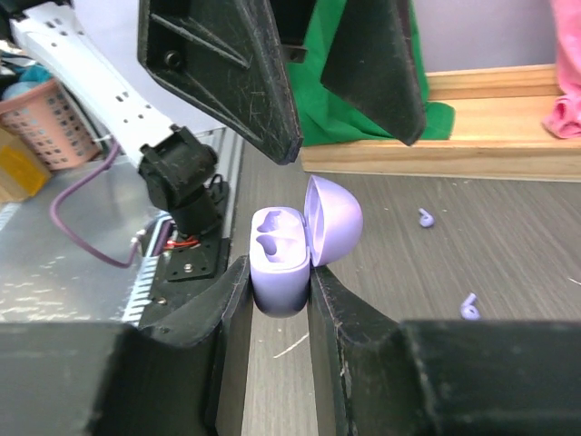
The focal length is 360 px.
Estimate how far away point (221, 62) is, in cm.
13.8
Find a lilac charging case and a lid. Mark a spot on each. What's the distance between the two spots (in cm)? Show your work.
Lilac charging case: at (289, 241), depth: about 12.6 cm
Lid: at (333, 215), depth: about 11.2 cm
Gap across the image: about 1.6 cm
Depth gap = 12.6 - 11.2 = 1.4 cm
Straight-line distance = sqrt(gap across the image^2 + depth gap^2) = sqrt(1.6^2 + 1.4^2) = 2.1 cm
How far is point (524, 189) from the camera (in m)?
0.450
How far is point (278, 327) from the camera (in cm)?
38.5
